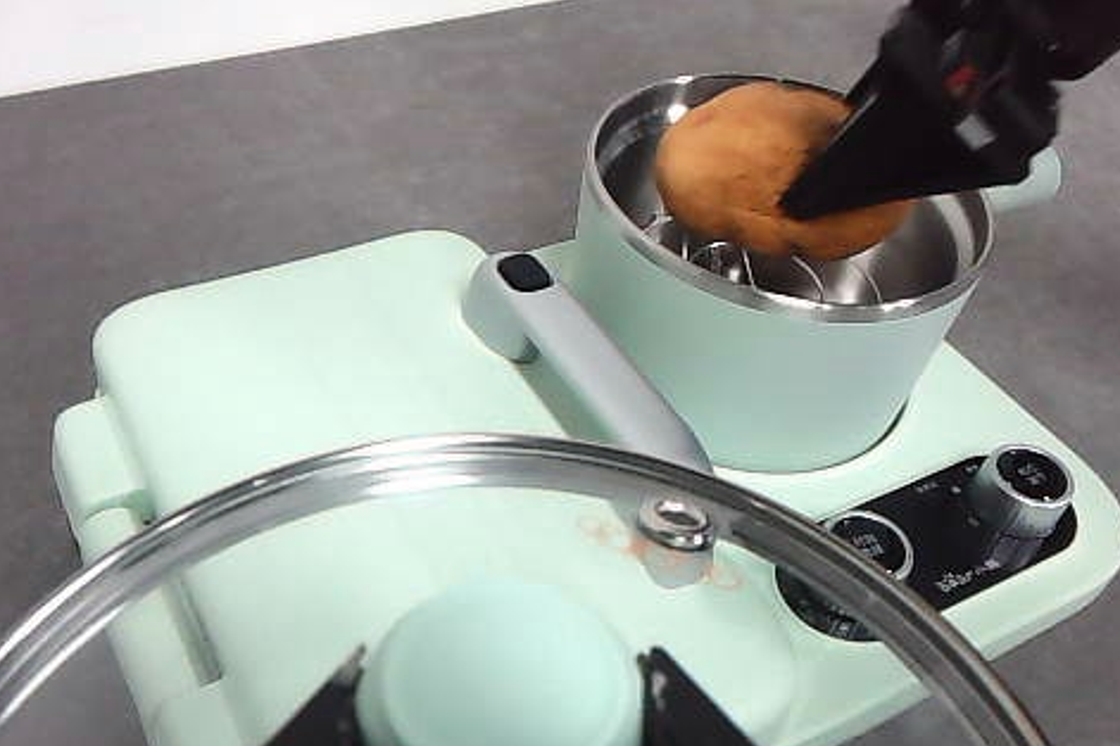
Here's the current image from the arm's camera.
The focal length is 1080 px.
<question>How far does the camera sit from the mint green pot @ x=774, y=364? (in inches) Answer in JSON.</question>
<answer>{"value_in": 15.1}</answer>
